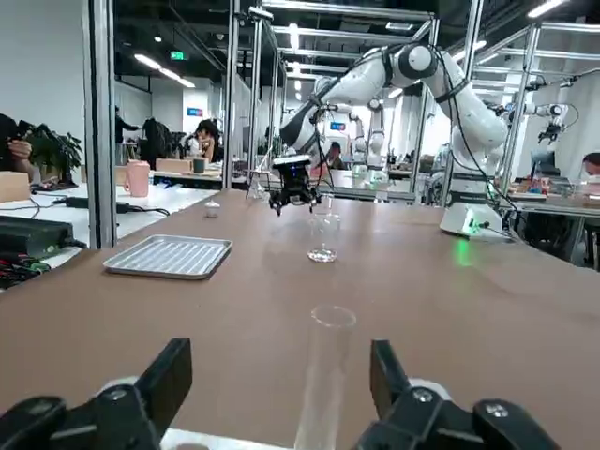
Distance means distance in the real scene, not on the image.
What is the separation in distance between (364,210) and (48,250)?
1196 mm

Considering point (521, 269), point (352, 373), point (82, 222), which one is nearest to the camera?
point (352, 373)

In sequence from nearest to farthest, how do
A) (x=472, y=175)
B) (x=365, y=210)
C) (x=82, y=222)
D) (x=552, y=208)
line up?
1. (x=82, y=222)
2. (x=472, y=175)
3. (x=365, y=210)
4. (x=552, y=208)

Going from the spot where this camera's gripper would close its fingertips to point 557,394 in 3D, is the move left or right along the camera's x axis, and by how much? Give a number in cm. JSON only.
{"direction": "right", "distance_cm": 29.5}

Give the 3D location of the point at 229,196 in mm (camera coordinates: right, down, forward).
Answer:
(-344, -160, 1728)

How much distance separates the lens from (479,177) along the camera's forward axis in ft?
3.960

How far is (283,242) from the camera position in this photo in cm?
96.0

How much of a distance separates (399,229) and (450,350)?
2.624 feet

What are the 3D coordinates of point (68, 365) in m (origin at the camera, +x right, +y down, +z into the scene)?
(-0.250, 0.145, 0.387)

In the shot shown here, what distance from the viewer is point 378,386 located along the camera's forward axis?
126mm

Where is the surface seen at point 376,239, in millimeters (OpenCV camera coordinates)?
(221, 28, 1080)

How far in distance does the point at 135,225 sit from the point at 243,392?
0.809 meters

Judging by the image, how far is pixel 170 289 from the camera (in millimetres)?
606

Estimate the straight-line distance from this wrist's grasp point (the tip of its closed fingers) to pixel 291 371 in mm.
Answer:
276

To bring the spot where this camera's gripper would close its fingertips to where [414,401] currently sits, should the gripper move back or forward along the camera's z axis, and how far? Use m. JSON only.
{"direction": "back", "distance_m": 0.060}

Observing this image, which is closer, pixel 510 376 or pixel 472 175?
pixel 510 376

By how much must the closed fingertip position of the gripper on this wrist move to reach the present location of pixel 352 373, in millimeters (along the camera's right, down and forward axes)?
(66, 113, 259)

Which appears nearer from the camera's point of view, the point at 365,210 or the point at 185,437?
the point at 185,437

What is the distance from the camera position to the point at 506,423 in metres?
0.087

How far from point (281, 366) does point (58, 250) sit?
597mm

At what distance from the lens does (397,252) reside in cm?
95.3

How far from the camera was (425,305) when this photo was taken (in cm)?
62.4

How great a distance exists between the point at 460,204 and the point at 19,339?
1.216 meters

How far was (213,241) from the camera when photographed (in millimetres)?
884

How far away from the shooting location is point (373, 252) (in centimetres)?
93.5

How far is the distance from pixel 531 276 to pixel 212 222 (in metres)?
0.868

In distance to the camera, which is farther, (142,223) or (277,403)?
(142,223)
